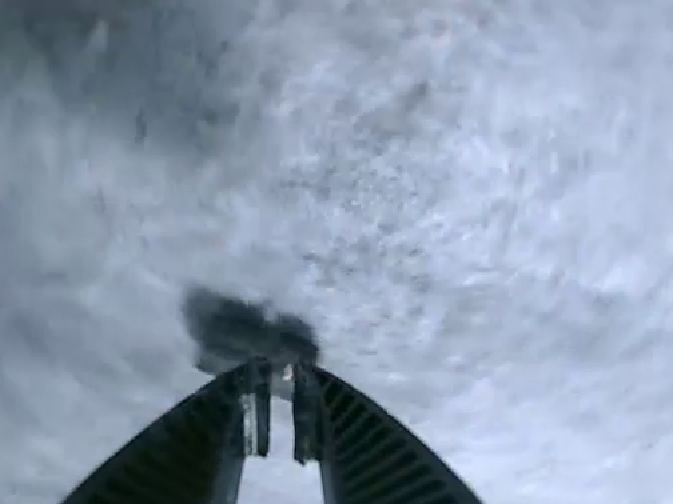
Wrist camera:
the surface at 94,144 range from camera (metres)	0.159
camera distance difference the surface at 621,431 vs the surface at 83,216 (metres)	0.027
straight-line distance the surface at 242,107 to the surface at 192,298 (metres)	0.058
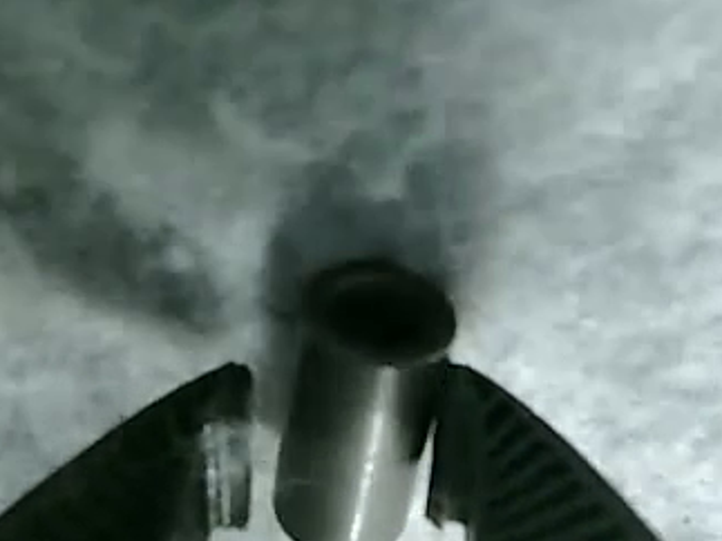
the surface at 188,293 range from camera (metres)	0.123
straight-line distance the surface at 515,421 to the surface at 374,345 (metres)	0.018
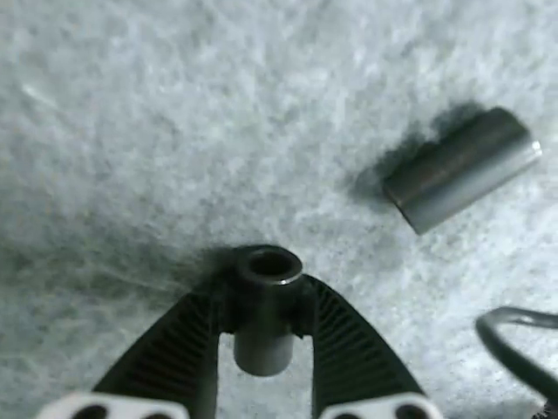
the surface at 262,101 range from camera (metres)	0.086
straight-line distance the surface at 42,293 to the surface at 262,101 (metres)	0.075
